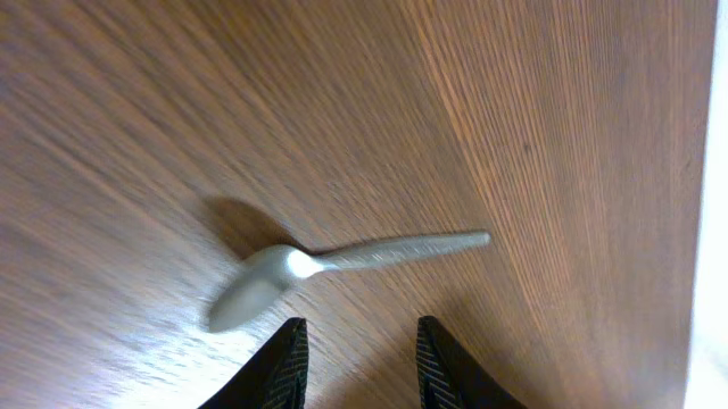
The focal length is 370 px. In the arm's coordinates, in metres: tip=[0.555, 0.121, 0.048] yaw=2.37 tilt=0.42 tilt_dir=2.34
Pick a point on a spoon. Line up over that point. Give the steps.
Spoon: pixel (281, 266)
Going straight down, the gripper lands at: (303, 232)
Gap right in the image ≈ -0.009 m
Gap up in the image ≈ -0.013 m
Image right, in the arm's axes = (cos(yaw), sin(yaw)) = (cos(2.37), sin(2.37)) = (-0.717, 0.697)
Image up, in the arm's axes = (-sin(yaw), cos(yaw)) = (-0.697, -0.717)
Move = gap right · image right + gap up · image up = -0.009 · (-0.717, 0.697) + (-0.013) · (-0.697, -0.717) = (0.016, 0.003) m
New position = tip + move = (0.555, 0.121) + (0.016, 0.003) = (0.571, 0.124) m
Distance to move = √(0.016² + 0.003²) = 0.016 m
Already lined up (within 0.02 m)? 0.016 < 0.02, so yes
